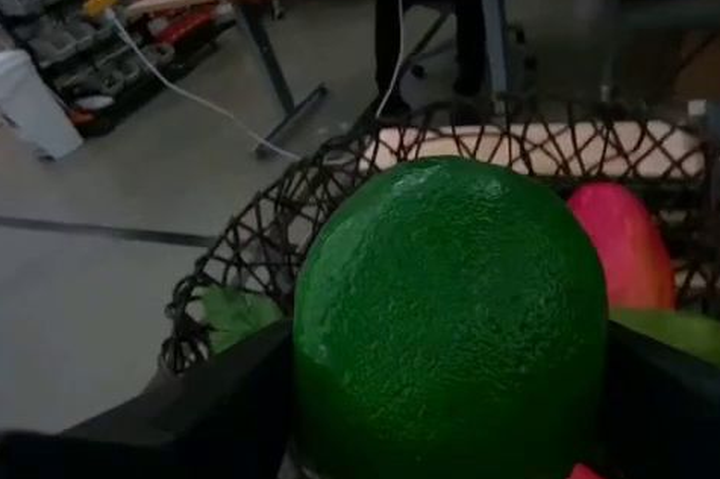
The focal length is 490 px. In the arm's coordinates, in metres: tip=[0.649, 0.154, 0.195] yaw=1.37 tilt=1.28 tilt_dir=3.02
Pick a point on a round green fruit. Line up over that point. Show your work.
Round green fruit: pixel (447, 337)
Where the gripper would land: (451, 343)
Gap right in the picture ≈ 0.002 m
Gap up in the picture ≈ -0.020 m
Picture right, in the arm's axes = (cos(yaw), sin(yaw)) = (cos(1.37), sin(1.37)) = (0.199, 0.980)
Picture up, in the arm's axes = (-sin(yaw), cos(yaw)) = (-0.980, 0.199)
Move = gap right · picture right + gap up · picture up = 0.002 · (0.199, 0.980) + (-0.020) · (-0.980, 0.199) = (0.020, -0.002) m
New position = tip + move = (0.649, 0.154) + (0.020, -0.002) = (0.669, 0.152) m
Length of the move = √(0.020² + (-0.002)²) = 0.02010 m
Lined up already (within 0.02 m)? 0.02010 ≥ 0.02, so no
